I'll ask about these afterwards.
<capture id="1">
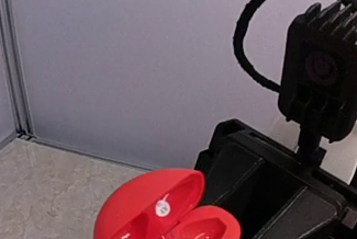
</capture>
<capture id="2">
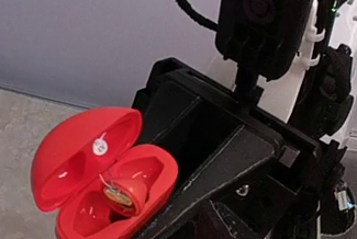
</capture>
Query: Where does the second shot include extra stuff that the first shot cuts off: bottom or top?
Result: bottom
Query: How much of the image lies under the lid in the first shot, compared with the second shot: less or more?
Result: less
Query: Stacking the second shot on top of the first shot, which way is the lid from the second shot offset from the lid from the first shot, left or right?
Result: left
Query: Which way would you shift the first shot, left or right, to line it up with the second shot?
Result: left
